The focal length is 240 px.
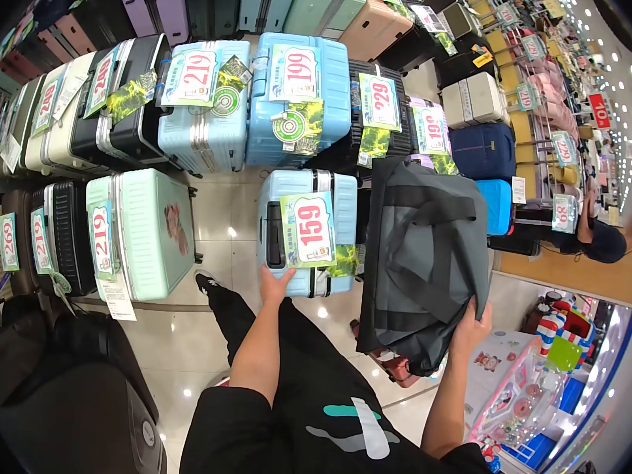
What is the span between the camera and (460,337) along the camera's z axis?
379 millimetres

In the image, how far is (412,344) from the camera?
51.1 centimetres

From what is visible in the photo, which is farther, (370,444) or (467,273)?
(467,273)

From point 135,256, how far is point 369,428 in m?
0.676

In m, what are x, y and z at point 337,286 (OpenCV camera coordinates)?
(0.065, 0.150, 0.733)

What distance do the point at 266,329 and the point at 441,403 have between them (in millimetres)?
399

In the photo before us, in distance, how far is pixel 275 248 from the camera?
26.57 inches

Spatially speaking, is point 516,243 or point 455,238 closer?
point 455,238

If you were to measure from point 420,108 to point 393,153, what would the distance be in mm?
276

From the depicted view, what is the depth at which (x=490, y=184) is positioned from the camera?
3.744 ft

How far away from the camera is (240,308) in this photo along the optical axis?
987mm

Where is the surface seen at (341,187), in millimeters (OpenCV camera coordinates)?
(76, -150, 718)

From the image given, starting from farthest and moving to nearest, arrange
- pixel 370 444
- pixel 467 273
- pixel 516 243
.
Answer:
pixel 516 243, pixel 467 273, pixel 370 444

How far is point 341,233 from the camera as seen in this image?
0.725 m

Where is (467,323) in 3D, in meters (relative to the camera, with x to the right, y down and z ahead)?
(0.293, 0.166, 0.382)

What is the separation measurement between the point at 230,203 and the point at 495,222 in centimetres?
149.5

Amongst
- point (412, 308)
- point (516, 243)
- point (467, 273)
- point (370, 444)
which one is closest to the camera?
point (370, 444)

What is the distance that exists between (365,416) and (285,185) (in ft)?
1.918

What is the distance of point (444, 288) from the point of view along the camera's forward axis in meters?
0.442

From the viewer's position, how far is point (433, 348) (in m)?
0.434

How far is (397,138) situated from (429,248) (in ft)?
1.545

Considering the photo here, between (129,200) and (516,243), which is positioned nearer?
(129,200)

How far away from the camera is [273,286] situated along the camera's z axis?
62.5cm
